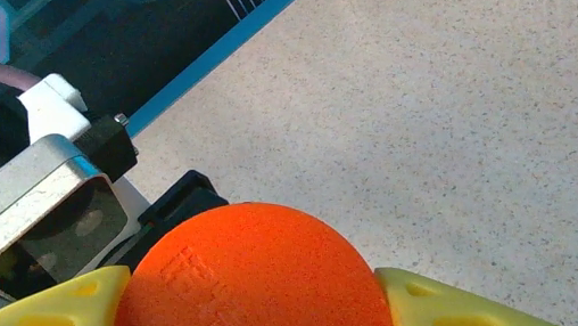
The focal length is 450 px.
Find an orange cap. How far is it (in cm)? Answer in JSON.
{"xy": [253, 301], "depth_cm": 7.6}
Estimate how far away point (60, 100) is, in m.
0.153
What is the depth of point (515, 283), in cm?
35.2
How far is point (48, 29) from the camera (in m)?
0.660
